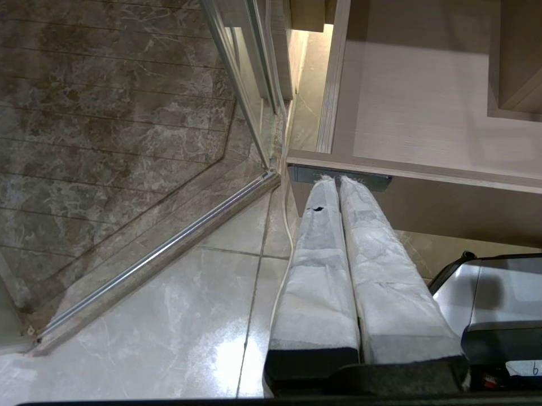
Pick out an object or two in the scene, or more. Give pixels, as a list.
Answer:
- black plate (372, 181)

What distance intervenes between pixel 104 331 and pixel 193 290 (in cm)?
18.0

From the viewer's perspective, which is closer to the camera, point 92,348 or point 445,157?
point 445,157

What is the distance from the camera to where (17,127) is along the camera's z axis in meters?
0.840

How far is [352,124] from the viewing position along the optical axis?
0.515m

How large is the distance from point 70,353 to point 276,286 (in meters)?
0.403

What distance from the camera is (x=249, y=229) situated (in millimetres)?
744

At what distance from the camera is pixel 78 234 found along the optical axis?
76.5 centimetres

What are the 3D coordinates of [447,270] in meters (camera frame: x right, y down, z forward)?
(0.236, 0.091, 0.471)

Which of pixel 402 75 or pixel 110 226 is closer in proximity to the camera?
pixel 402 75

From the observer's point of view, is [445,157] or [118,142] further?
[118,142]

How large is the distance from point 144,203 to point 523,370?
0.691 m

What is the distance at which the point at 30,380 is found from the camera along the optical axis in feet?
2.337

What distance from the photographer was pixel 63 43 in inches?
35.35

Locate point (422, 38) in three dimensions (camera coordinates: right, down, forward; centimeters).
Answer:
(22.3, -24.5, 52.8)

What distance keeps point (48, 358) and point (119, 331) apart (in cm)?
13.9

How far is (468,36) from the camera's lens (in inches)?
20.41

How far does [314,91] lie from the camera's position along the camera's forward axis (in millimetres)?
794
